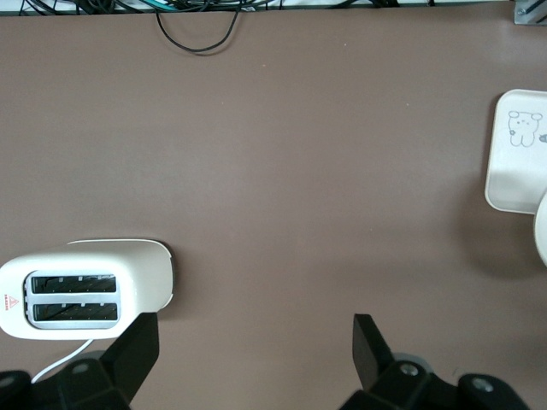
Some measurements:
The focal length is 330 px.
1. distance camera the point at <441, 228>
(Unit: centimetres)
From the lens, the point at <441, 228> is about 61.9 cm away.
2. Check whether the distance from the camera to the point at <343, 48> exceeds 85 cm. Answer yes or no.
No.
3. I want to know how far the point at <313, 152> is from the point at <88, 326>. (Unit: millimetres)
The actual distance between the point at <313, 152> and the point at <88, 326> is close to 468 mm.
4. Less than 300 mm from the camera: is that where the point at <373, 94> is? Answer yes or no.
No.
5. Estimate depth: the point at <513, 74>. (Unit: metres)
Seen from the camera, the point at <513, 74> lies at a depth of 0.603 m.
